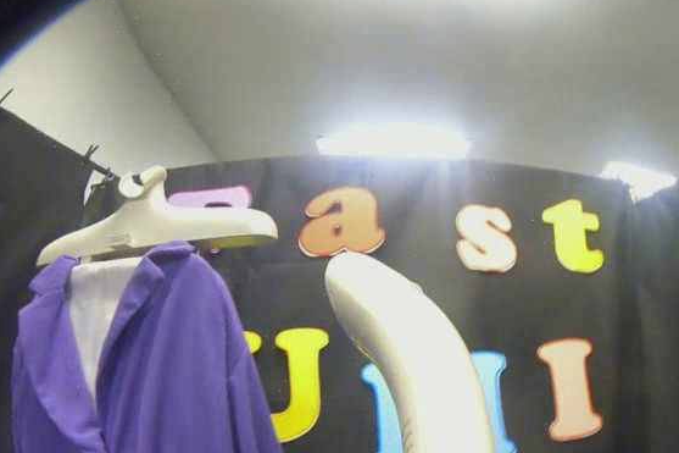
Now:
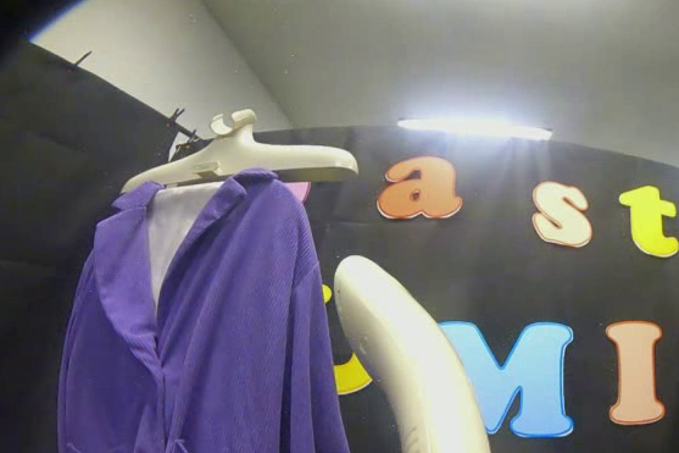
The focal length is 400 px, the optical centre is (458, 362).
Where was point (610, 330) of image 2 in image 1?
[541, 351]
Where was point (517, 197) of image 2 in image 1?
[440, 223]
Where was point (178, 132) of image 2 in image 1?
[93, 170]
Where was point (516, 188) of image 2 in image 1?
[439, 214]
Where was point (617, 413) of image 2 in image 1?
[556, 430]
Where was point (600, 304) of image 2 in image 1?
[529, 326]
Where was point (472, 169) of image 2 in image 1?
[393, 196]
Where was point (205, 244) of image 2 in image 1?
[131, 335]
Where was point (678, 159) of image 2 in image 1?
[600, 169]
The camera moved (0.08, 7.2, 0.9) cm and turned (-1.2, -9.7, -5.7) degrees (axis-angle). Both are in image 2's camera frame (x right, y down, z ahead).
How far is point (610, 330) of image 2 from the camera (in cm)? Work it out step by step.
Match in image 1: (541, 351)
Lens distortion: too large to triangulate
Estimated depth ≈ 97.3 cm
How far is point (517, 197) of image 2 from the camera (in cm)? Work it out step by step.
Match in image 1: (440, 223)
Lens distortion: too large to triangulate
Estimated depth ≈ 100.4 cm
